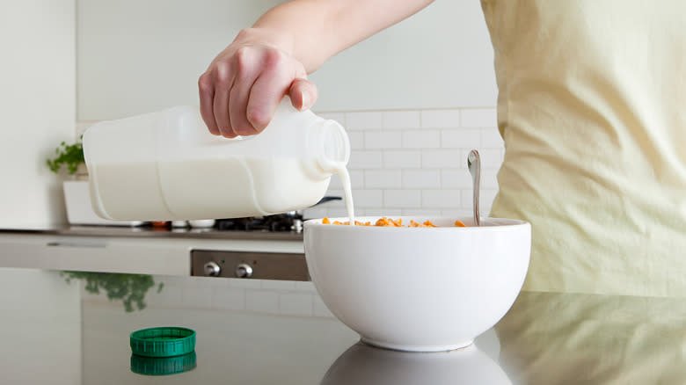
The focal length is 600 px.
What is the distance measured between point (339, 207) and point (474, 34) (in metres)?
0.94

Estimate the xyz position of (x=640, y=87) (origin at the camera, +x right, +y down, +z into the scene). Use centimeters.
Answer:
(42, -15, 84)

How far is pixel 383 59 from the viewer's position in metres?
2.60

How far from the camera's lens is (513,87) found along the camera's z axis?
948mm

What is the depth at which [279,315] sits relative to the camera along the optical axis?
2.05 feet

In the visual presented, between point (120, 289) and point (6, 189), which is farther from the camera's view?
point (6, 189)

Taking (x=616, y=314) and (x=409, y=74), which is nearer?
(x=616, y=314)

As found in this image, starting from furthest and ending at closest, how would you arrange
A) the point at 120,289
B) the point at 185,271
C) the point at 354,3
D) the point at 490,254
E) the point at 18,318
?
the point at 185,271, the point at 354,3, the point at 120,289, the point at 18,318, the point at 490,254

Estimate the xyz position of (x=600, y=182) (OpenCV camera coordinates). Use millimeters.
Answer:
(367, -14, 856)

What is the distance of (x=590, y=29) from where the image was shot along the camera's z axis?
2.81 ft

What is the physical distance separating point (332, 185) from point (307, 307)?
195 centimetres

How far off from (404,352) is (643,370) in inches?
6.7

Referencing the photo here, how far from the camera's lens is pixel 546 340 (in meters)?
0.51

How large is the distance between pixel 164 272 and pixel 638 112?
5.91 feet

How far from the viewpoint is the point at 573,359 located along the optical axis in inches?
17.6

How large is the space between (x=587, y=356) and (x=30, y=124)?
2.81 m

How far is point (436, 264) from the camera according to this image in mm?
445

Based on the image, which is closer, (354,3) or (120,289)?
(120,289)

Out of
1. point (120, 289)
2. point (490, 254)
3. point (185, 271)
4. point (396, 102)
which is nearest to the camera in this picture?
point (490, 254)

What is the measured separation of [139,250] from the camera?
7.37 ft

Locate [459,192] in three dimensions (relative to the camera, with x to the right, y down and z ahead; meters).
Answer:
(0.49, 0.00, 2.53)

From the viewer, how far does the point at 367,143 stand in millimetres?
2627

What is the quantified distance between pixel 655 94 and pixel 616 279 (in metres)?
0.27
